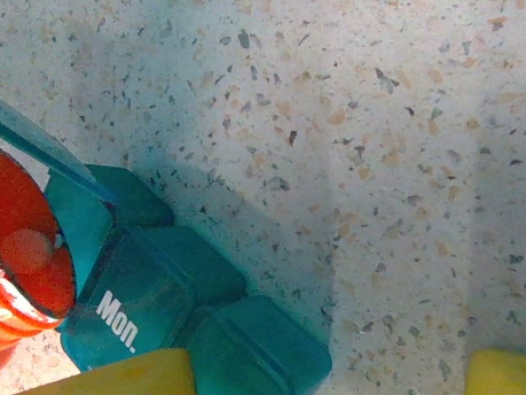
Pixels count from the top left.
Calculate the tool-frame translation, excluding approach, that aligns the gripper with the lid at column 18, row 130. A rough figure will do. Left: 7 centimeters, then up: 4 centimeters.
